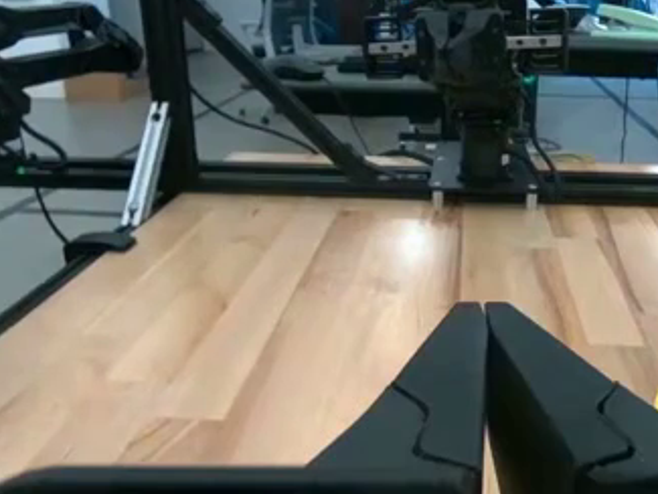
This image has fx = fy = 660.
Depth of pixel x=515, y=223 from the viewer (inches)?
Roughly 26.7 in from the viewpoint.
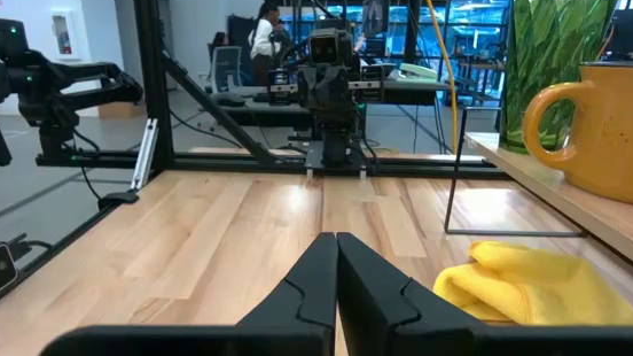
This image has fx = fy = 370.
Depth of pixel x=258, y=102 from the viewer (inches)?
Roughly 48.2 in from the viewpoint.
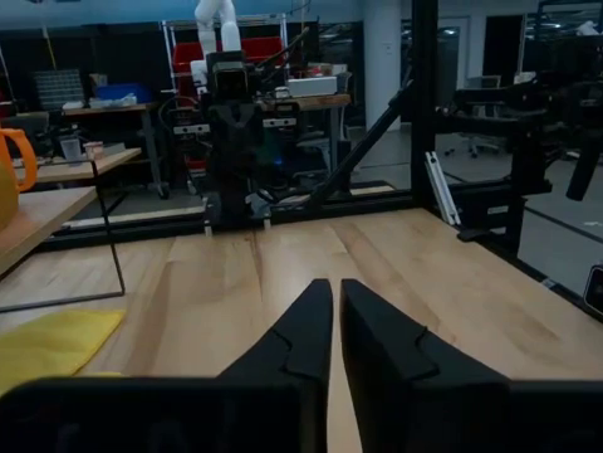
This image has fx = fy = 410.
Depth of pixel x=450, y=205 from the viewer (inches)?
Roughly 28.8 in from the viewpoint.
